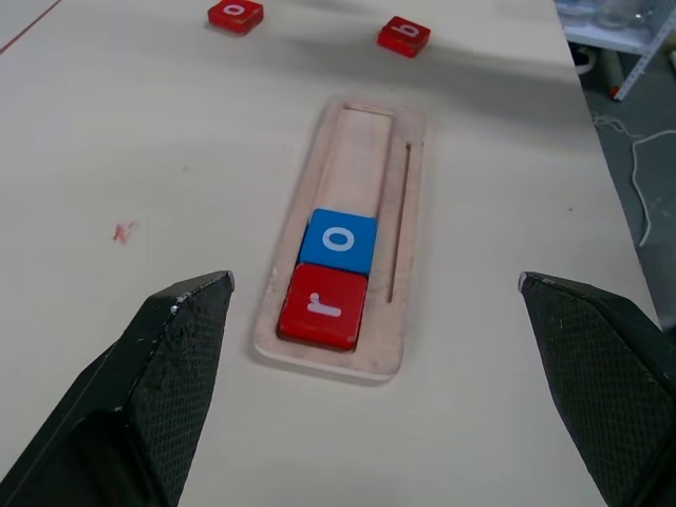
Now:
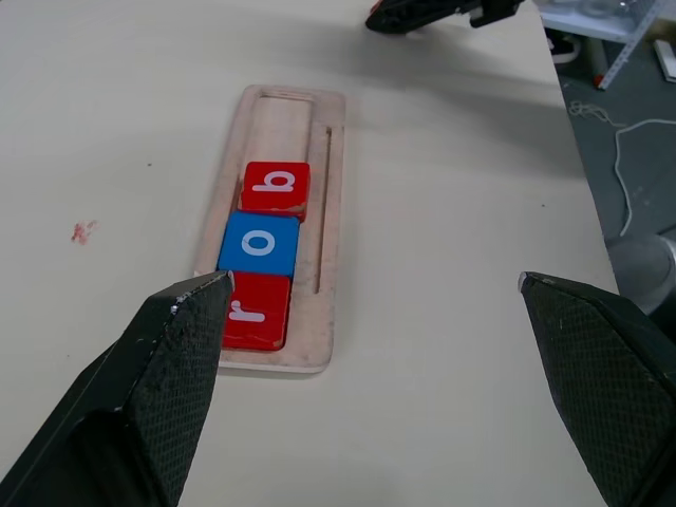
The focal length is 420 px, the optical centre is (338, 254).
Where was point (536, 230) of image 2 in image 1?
[588, 232]
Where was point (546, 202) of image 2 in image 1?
[595, 204]
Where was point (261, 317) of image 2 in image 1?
[337, 312]
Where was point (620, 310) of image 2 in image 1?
on the gripper
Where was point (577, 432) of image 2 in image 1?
on the gripper
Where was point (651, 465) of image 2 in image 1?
on the gripper
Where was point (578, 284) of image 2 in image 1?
on the gripper
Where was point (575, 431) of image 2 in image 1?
on the gripper
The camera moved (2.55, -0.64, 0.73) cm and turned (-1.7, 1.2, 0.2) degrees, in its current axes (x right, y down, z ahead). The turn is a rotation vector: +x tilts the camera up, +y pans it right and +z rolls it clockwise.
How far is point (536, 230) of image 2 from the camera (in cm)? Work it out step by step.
Match in image 1: (588, 232)
Lens distortion: small
Corrected for the turn = (588, 232) rotated by (1.7, -1.2, -0.2) degrees = (577, 219)
Disparity in x = 577 − 536 = 41 px
Pixels from centre = 577 − 338 = 239 px
Depth = (focal length × move right − pixels from centre × move ahead) / disparity = (420 × 2.55 − 239 × 0.73) / 41 = (1071 − 174.47) / 41 = 896.53 / 41 = 21.9 cm
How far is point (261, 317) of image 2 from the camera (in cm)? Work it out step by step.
Match in image 1: (337, 312)
Lens distortion: small
Corrected for the turn = (337, 312) rotated by (1.7, -1.2, -0.2) degrees = (328, 299)
Disparity in x = 328 − 261 = 67 px
Pixels from centre = 328 − 338 = -10 px
Depth = (focal length × move right − pixels from centre × move ahead) / disparity = (420 × 2.55 − (-10) × 0.73) / 67 = (1071 − (-7.3)) / 67 = 1078.3 / 67 = 16.1 cm
